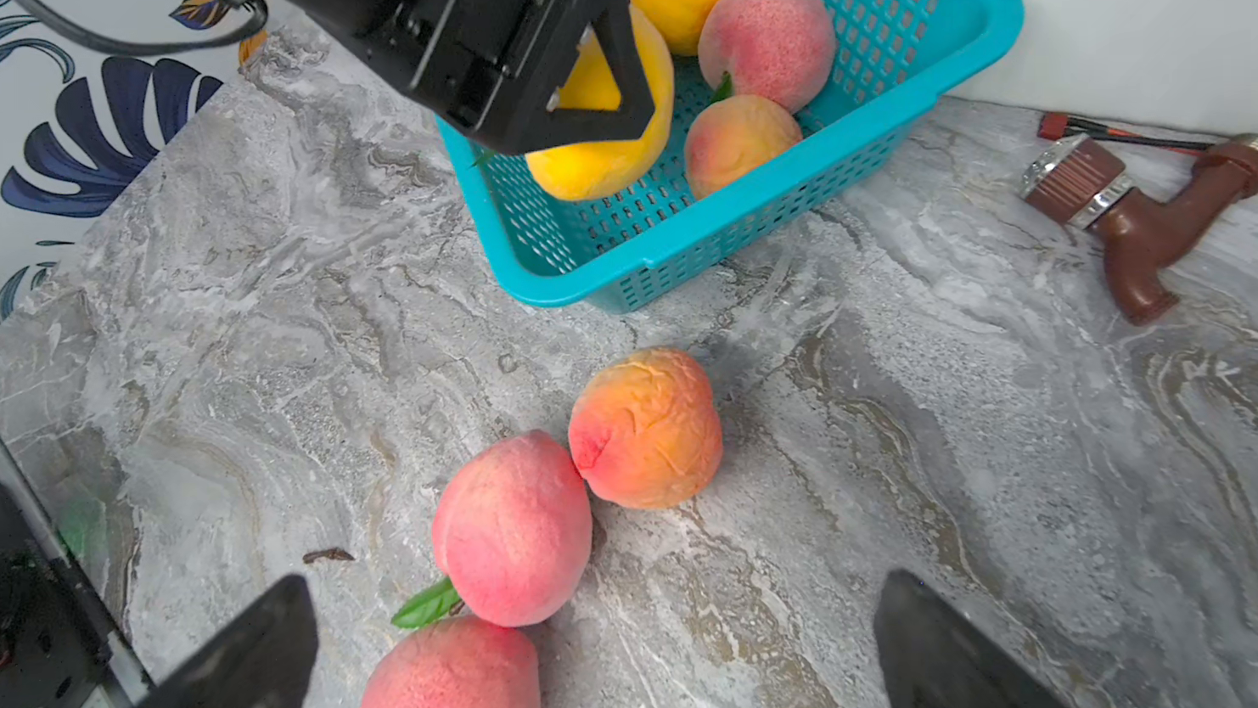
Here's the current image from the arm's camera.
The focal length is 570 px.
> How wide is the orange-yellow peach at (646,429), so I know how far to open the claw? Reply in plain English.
Around 6.8 centimetres, I'd say.
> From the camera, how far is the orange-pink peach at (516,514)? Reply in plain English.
That's 24.0 centimetres.
